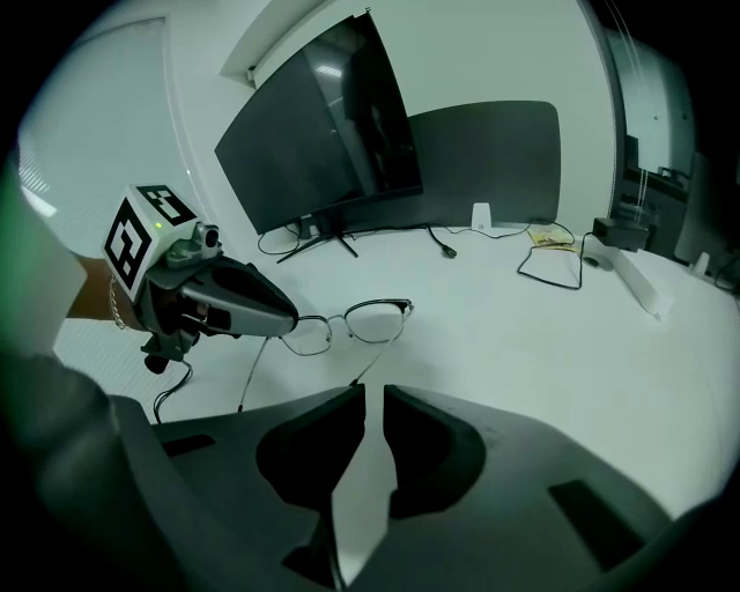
The point at x=318, y=390 nearer to the lens than the point at x=438, y=390? Reply YES or NO.
Answer: NO
The point at x=311, y=164 nearer to the lens than the point at x=430, y=399? Reply YES or NO.
Answer: NO
The point at x=445, y=409 nearer to the lens than the point at x=422, y=243? Reply YES or NO.
Answer: YES
I need the actual distance from the point at x=445, y=409 to the point at x=430, y=399, not the on-screen one. In millimeters, please.
Answer: About 13 mm apart.
What's the depth to the point at x=508, y=169 in millimeters?
Answer: Roughly 238 mm.
What distance is there between the point at x=422, y=243 and the point at x=508, y=169 in millimeters?
Answer: Around 230 mm.
If you measured straight from the point at x=318, y=390 to the point at x=438, y=390 with a ruler, what would you get in millimeters?
Answer: I get 112 mm.
